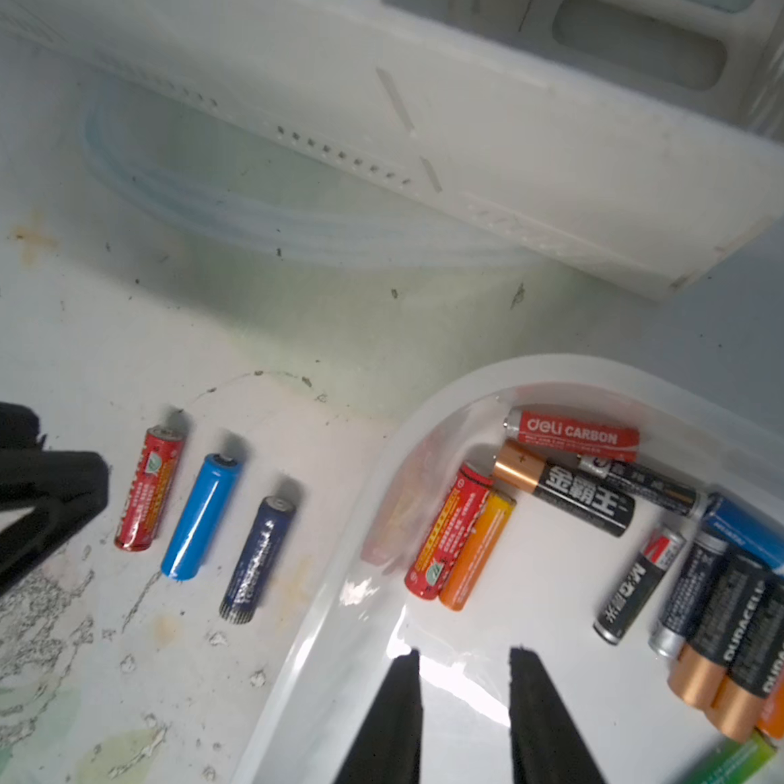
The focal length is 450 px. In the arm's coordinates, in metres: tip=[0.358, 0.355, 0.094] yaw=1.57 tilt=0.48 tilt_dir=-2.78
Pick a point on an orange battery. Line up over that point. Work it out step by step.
Orange battery: pixel (485, 533)
Going straight down, the gripper lands at: (486, 559)
Gap right in the picture: about -0.001 m
Gap up in the picture: about 0.009 m
Picture right, in the arm's axes = (cos(yaw), sin(yaw)) = (cos(1.57), sin(1.57)) = (0.001, 1.000)
Picture up, in the arm's axes = (-sin(yaw), cos(yaw)) = (-1.000, 0.001)
Move = gap right * picture right + gap up * picture up = -0.001 * (0.001, 1.000) + 0.009 * (-1.000, 0.001) = (-0.009, -0.001) m
Goal = tip + move = (0.358, 0.355) + (-0.009, -0.001) = (0.349, 0.354) m
Distance to move = sqrt((-0.009)^2 + (-0.001)^2) = 0.009 m
Already lined up (within 0.02 m)? 0.009 < 0.02, so yes
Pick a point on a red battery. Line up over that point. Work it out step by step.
Red battery: pixel (162, 446)
Going straight down, the gripper lands at: (486, 559)
Gap right in the picture: about -0.134 m
Gap up in the picture: about 0.034 m
Picture right, in the arm's axes = (cos(yaw), sin(yaw)) = (cos(1.57), sin(1.57)) = (0.001, 1.000)
Picture up, in the arm's axes = (-sin(yaw), cos(yaw)) = (-1.000, 0.001)
Move = gap right * picture right + gap up * picture up = -0.134 * (0.001, 1.000) + 0.034 * (-1.000, 0.001) = (-0.034, -0.134) m
Goal = tip + move = (0.358, 0.355) + (-0.034, -0.134) = (0.324, 0.221) m
Distance to move = sqrt((-0.034)^2 + (-0.134)^2) = 0.138 m
Already lined up (within 0.02 m)? 0.138 >= 0.02, so no
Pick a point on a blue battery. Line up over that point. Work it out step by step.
Blue battery: pixel (216, 480)
Going straight down, the gripper lands at: (486, 559)
Gap right in the picture: about -0.108 m
Gap up in the picture: about 0.022 m
Picture right, in the arm's axes = (cos(yaw), sin(yaw)) = (cos(1.57), sin(1.57)) = (0.001, 1.000)
Picture up, in the arm's axes = (-sin(yaw), cos(yaw)) = (-1.000, 0.001)
Move = gap right * picture right + gap up * picture up = -0.108 * (0.001, 1.000) + 0.022 * (-1.000, 0.001) = (-0.022, -0.108) m
Goal = tip + move = (0.358, 0.355) + (-0.022, -0.108) = (0.336, 0.247) m
Distance to move = sqrt((-0.022)^2 + (-0.108)^2) = 0.110 m
Already lined up (within 0.02 m)? 0.110 >= 0.02, so no
